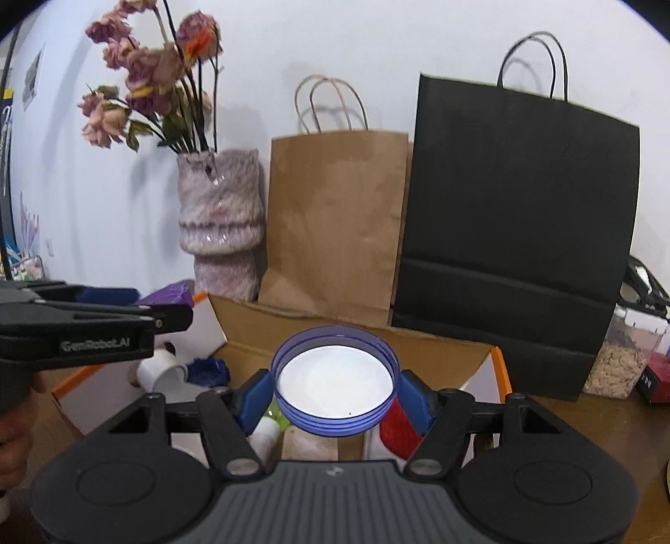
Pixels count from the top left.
From the viewpoint of this photo, the box near (419,347) is 289 mm away.
The camera is separated from the white roll near (161,370) by 231 mm.
Relative to the camera, point (289,406) is deeper than point (534,458) by 75 mm.
The distance from the camera to point (232,288) comes out to 447 mm.
The camera sees point (263,45) at a depth of 367 mm.
The distance from the camera to point (204,225) is 384 mm.
The nearer to the camera, of point (265,227) and point (219,50), is point (219,50).
The distance separating point (289,406) and the box near (419,347) is roughly 191 mm.
